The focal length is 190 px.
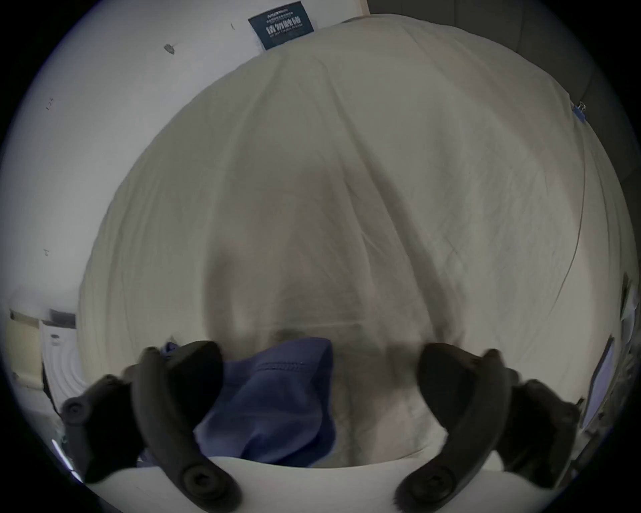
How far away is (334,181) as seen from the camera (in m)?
0.118

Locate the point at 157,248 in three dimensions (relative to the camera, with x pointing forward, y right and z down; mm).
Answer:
(159, -182, -9)

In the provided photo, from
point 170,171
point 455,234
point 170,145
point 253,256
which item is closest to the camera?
point 455,234

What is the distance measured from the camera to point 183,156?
0.622ft

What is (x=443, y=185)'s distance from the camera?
0.099m

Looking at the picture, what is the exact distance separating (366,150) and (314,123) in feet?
0.181

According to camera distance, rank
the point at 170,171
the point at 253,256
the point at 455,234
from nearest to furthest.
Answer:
the point at 455,234 < the point at 253,256 < the point at 170,171

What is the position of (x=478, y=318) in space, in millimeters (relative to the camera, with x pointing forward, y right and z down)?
(82, 93, 36)

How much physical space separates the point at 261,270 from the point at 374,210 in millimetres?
80

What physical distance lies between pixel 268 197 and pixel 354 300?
3.61 inches

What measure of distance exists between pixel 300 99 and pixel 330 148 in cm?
8.7

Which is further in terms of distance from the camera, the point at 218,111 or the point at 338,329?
the point at 218,111

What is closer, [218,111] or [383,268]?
[383,268]

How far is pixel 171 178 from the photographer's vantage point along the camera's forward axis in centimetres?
18.5

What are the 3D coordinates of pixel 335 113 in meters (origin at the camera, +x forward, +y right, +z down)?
(0.131, 0.012, -0.121)

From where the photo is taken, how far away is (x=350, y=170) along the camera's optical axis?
11.7cm

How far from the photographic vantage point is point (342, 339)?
0.329 feet

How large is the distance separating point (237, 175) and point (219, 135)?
92 millimetres

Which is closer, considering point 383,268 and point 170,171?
point 383,268

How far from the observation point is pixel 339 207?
11.4 centimetres

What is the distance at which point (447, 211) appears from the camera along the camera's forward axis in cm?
9.7

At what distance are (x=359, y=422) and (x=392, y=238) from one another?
117mm

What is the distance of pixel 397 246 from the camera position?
0.102 m
